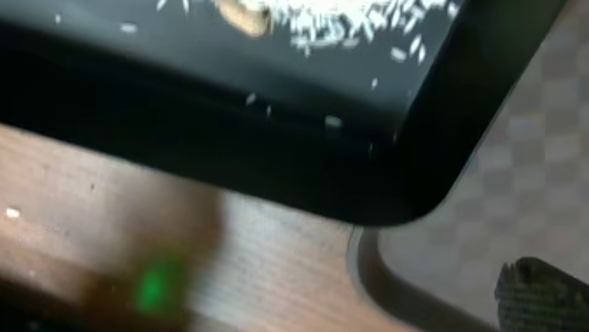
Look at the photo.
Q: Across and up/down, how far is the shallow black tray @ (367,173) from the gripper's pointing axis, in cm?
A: Right 5.0cm, down 5.6cm.
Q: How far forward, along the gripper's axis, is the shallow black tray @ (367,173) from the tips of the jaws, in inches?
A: 4.6in.
